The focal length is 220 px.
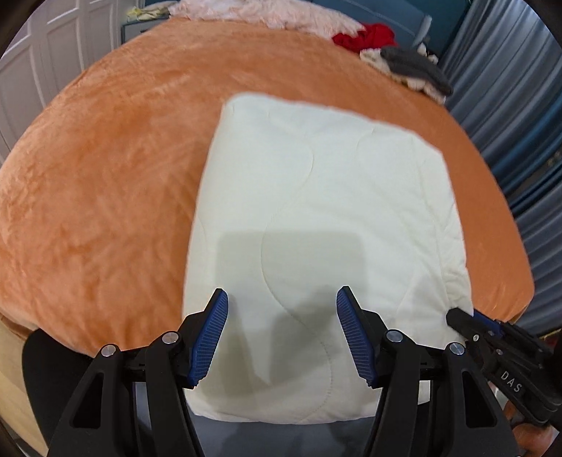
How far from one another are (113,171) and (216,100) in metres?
0.24

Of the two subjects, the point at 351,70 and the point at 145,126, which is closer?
the point at 145,126

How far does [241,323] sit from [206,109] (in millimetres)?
377

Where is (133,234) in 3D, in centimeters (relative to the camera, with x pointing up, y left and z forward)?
(-0.6, 16.7, 21.5)

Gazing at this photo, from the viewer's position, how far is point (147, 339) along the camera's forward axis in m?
0.17

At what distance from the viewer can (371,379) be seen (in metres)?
0.06

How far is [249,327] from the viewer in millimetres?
117

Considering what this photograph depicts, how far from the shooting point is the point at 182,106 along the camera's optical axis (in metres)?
0.35

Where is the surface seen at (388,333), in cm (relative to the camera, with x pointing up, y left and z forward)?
(-3.9, -4.0, 7.1)

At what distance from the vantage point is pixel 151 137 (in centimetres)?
29.4

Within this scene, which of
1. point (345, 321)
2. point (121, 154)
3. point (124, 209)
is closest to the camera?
point (345, 321)

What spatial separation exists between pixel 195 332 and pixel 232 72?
1.906 ft

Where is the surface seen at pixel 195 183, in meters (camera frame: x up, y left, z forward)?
(0.058, 0.109, 0.272)

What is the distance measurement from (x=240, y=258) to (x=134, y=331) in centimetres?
15.3

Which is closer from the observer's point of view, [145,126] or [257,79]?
[145,126]

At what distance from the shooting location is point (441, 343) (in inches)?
5.13

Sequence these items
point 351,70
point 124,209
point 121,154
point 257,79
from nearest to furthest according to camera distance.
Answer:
1. point 124,209
2. point 121,154
3. point 257,79
4. point 351,70

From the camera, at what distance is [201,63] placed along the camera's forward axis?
46.0 cm

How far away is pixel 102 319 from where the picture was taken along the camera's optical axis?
6.38 inches

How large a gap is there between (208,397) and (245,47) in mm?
872

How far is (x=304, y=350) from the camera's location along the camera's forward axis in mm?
113

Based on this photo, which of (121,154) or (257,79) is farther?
(257,79)

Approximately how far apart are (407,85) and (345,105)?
74.9cm
